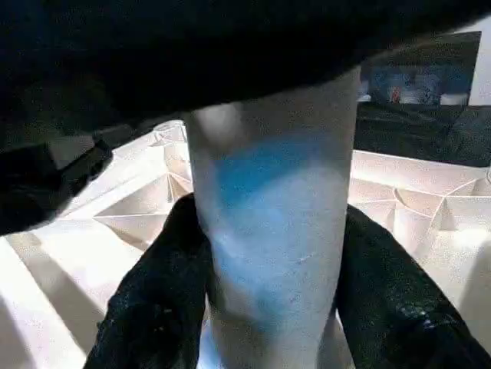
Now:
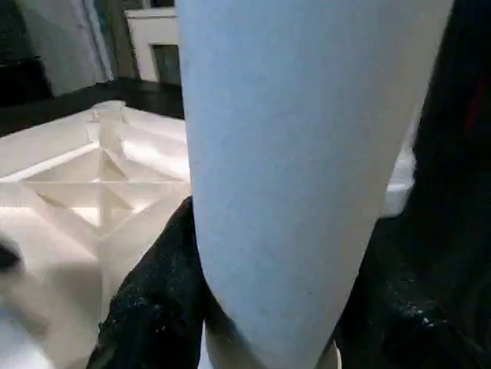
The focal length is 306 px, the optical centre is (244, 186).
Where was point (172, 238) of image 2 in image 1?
on the gripper
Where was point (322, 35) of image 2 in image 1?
out of view
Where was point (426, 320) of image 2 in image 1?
on the gripper
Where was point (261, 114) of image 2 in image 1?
out of view
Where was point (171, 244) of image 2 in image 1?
on the gripper
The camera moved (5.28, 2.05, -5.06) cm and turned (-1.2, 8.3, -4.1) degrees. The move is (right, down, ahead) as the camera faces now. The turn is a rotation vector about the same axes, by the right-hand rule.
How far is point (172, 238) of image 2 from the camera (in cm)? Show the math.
Match in image 1: it moves with the camera, so can't triangulate
Depth ≈ 7.7 cm
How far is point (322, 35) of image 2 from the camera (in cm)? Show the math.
Match in image 1: out of view, so can't triangulate
Depth ≈ 4.1 cm
